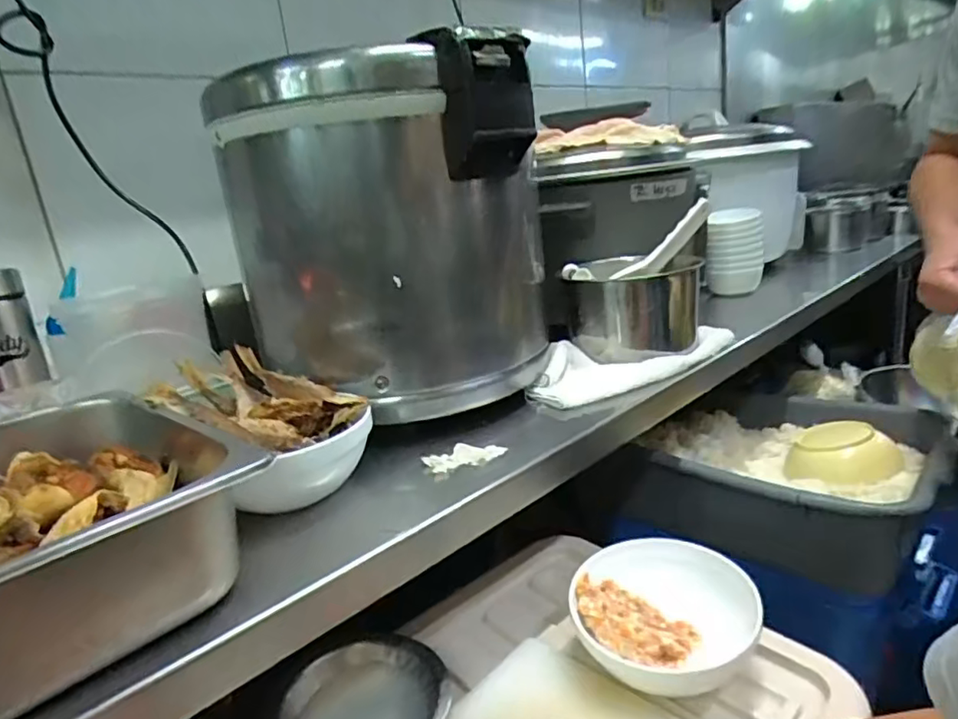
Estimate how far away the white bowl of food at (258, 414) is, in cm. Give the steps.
Edge pixels: (184, 361), (309, 506)
True size: about 18.1 cm
Size in the image = sqrt((309 - 184)^2 + (506 - 361)^2) = 191 px
Focal length: about 590 px
Depth = focal length * true size / size in the image = 590 * 18.1 / 191 = 55.9 cm
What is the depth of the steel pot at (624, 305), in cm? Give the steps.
Edge pixels: (566, 308), (698, 308)
True size: about 18.6 cm
Size in the image = 698 - 566 = 132 px
Depth = focal length * true size / size in the image = 590 * 18.6 / 132 = 83.1 cm
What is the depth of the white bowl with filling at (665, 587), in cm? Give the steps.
Edge pixels: (570, 614), (763, 614)
True size: about 18.2 cm
Size in the image = 763 - 570 = 193 px
Depth = focal length * true size / size in the image = 590 * 18.2 / 193 = 55.6 cm
